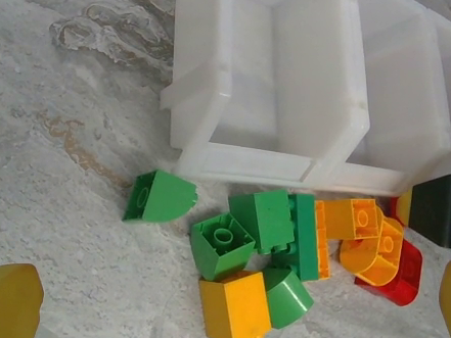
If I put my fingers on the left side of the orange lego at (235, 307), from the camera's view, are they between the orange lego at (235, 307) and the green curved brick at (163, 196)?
yes
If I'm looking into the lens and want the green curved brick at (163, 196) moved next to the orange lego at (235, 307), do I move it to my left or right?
left
